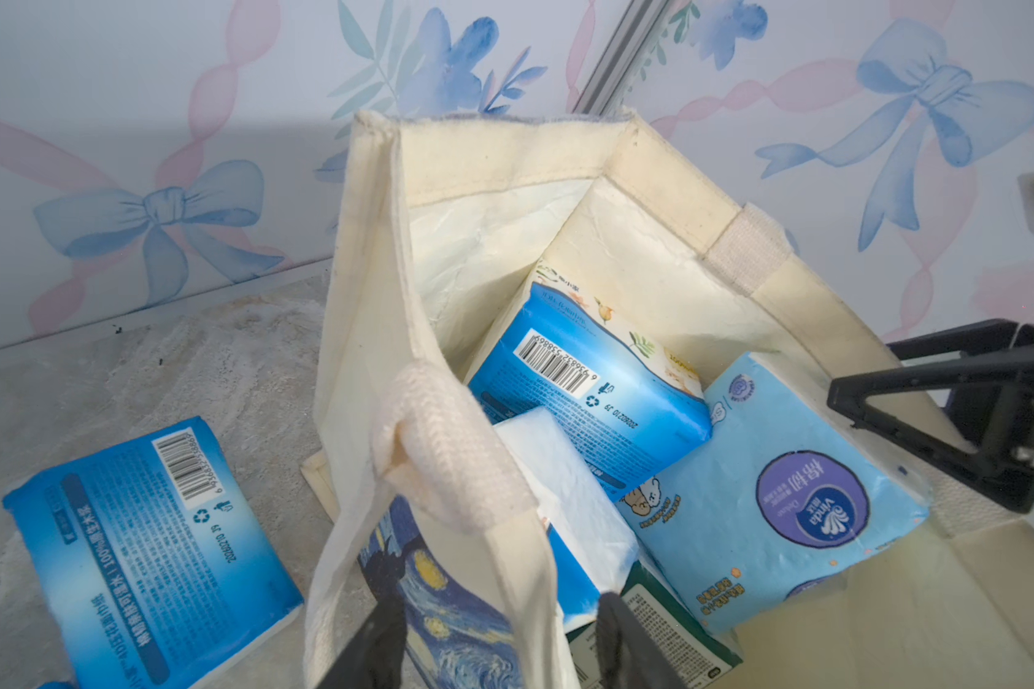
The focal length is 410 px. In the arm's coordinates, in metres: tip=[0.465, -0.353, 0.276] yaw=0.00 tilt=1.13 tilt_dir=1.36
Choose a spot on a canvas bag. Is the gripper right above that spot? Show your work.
Canvas bag: at (464, 192)
Where the gripper would land: (503, 608)
Error right in the image ≈ -0.021 m
Error up in the image ≈ 0.126 m
Image right, in the arm's axes = (cos(yaw), sin(yaw)) = (cos(0.00), sin(0.00)) = (1.000, 0.000)
Image up, in the arm's axes = (-sin(yaw), cos(yaw)) = (0.000, 1.000)
Move = error right · image right + error up · image up = -0.021 · (1.000, 0.000) + 0.126 · (0.000, 1.000) = (-0.021, 0.126) m
Goal = tip + move = (0.465, -0.353) + (-0.021, 0.126) = (0.444, -0.227) m
Distance to move = √((-0.021)² + 0.126²) = 0.128 m
Lined up (within 0.02 m)? 0.128 ≥ 0.02, so no
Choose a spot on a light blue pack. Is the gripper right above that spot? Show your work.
Light blue pack: at (779, 504)
Where the gripper would land: (503, 608)
Error right in the image ≈ 0.176 m
Error up in the image ≈ 0.059 m
Image right, in the arm's axes = (cos(yaw), sin(yaw)) = (cos(0.00), sin(0.00)) = (1.000, 0.000)
Image up, in the arm's axes = (-sin(yaw), cos(yaw)) = (0.000, 1.000)
Move = error right · image right + error up · image up = 0.176 · (1.000, 0.000) + 0.059 · (0.000, 1.000) = (0.176, 0.059) m
Goal = tip + move = (0.465, -0.353) + (0.176, 0.059) = (0.641, -0.294) m
Distance to move = √(0.176² + 0.059²) = 0.186 m
Lined up (within 0.02 m)? 0.186 ≥ 0.02, so no
